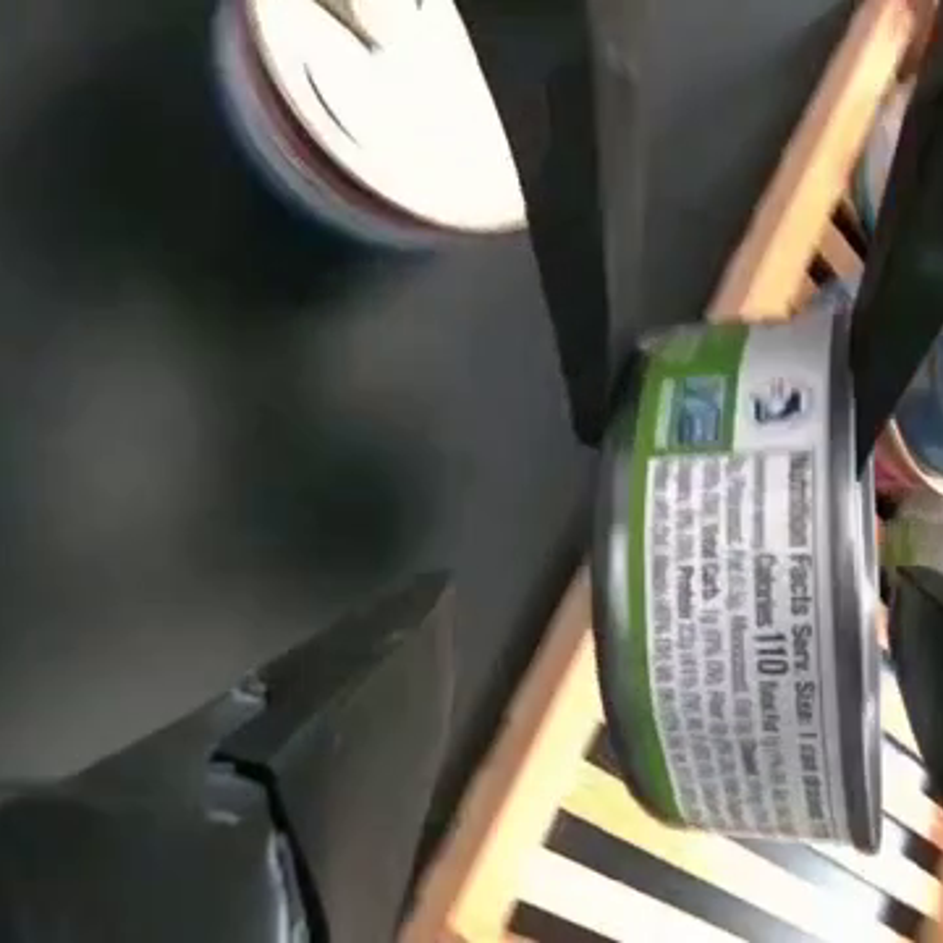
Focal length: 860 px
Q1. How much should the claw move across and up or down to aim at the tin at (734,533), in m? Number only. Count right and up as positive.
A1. (+0.009, +0.011)

